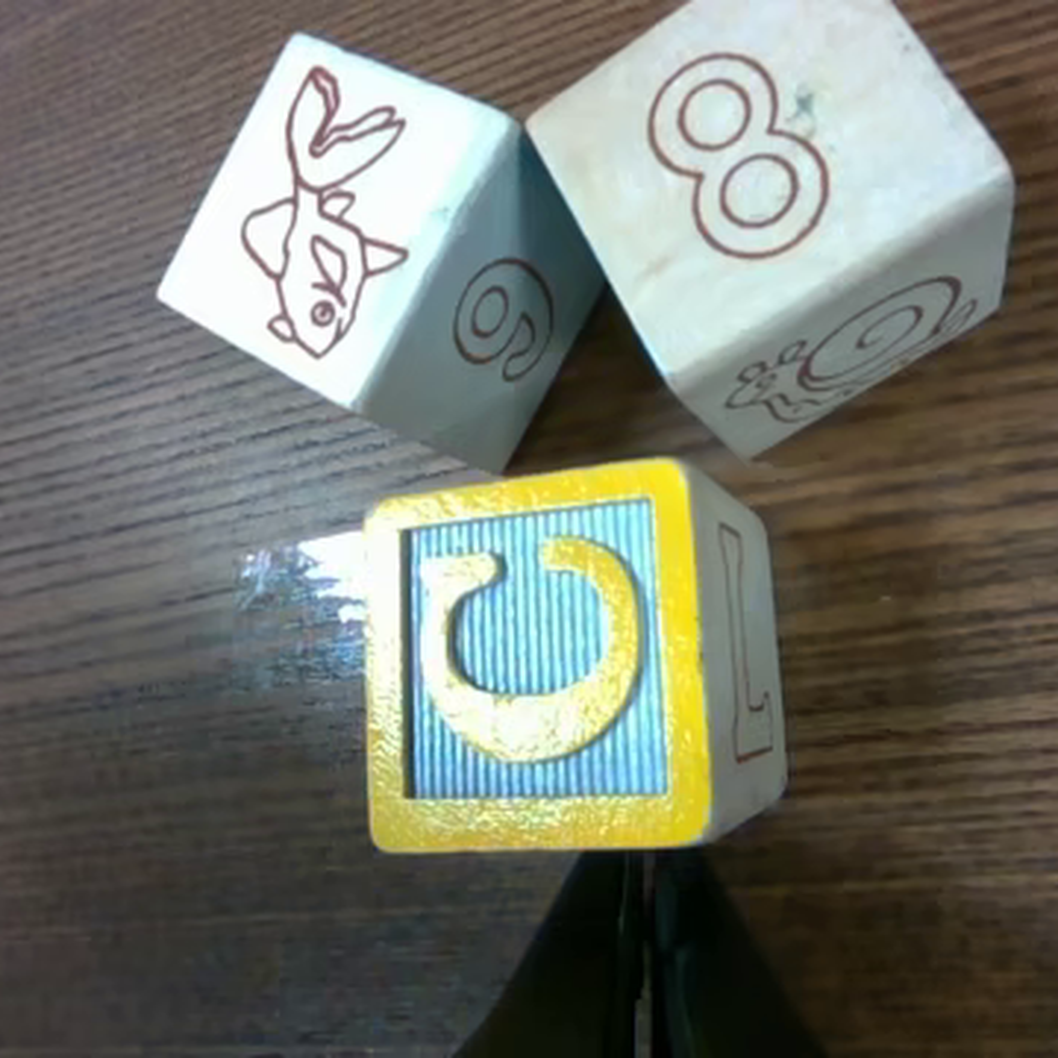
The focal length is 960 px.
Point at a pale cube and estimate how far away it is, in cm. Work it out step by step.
Pixel: (777, 160)
Opposite edges: (617, 291), (956, 91)
Size in the image = √((956 − 617)² + (291 − 91)²) = 394 px
Actual size ≈ 3.0 cm
Distance from the camera = focal length × actual size / size in the image = 960 × 3.0 / 394 = 7.3 cm
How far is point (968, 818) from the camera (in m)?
0.090
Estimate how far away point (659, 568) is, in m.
0.070
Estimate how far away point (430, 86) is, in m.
0.087
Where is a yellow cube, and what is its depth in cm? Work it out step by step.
Pixel: (574, 648)
Opposite edges: (566, 474), (579, 847)
Size in the image = √((579 − 566)² + (847 − 474)²) = 373 px
Actual size ≈ 2.8 cm
Distance from the camera = focal length × actual size / size in the image = 960 × 2.8 / 373 = 7.2 cm
